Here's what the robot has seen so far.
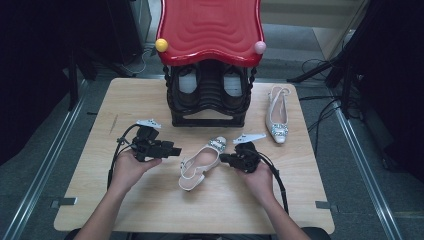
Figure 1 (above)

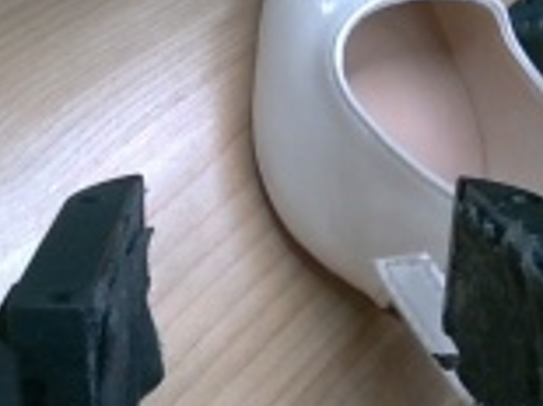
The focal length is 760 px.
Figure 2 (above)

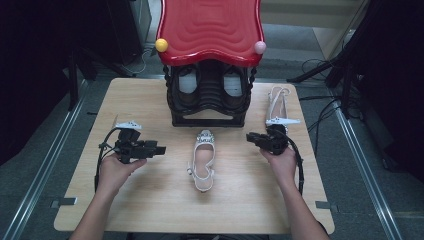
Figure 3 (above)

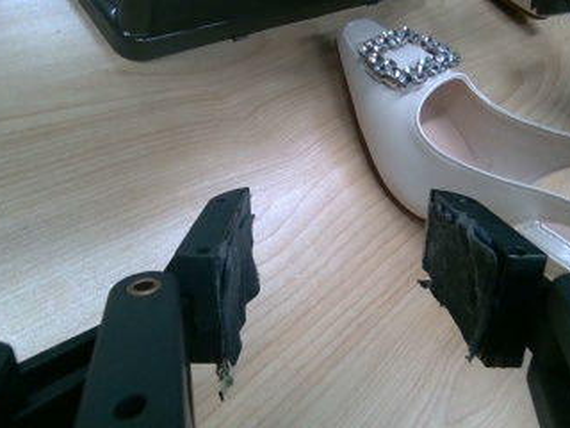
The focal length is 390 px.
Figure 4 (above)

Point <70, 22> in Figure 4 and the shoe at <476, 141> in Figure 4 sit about 23.1 cm from each other.
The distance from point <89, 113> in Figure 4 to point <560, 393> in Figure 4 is 19.0 cm.
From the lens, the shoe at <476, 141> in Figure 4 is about 23.2 cm away.
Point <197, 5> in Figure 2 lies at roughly 22.6 cm from the camera.
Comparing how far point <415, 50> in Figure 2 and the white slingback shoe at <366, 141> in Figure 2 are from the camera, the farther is point <415, 50> in Figure 2.
